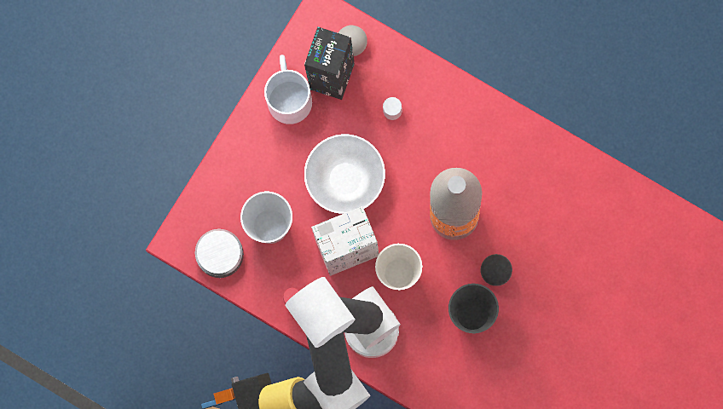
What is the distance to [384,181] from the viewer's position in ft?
13.347

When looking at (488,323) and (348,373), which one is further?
(488,323)

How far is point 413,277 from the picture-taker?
4074 millimetres

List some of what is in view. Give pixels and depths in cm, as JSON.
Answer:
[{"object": "box", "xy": [345, 240], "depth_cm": 393.7}, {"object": "bottle", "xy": [455, 203], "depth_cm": 383.7}]

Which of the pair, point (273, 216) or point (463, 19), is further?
point (463, 19)

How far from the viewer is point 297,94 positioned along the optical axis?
4149 mm

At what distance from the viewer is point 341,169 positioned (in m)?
4.123

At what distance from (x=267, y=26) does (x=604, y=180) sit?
3.742 feet

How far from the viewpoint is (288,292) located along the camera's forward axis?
401.2 centimetres

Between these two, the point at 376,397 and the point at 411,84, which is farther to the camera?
the point at 376,397

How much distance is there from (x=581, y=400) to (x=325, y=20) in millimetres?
830

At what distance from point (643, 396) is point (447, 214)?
511 millimetres

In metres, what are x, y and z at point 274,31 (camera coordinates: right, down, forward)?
(-0.191, -0.377, 4.984)

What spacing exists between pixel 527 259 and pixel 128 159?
1188 mm

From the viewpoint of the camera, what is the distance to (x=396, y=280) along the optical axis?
4085 millimetres

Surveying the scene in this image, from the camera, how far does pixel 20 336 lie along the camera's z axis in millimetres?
4885

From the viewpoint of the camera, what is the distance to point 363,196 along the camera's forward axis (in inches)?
161.62

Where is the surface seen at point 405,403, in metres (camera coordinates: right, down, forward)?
(0.078, 0.353, 4.051)
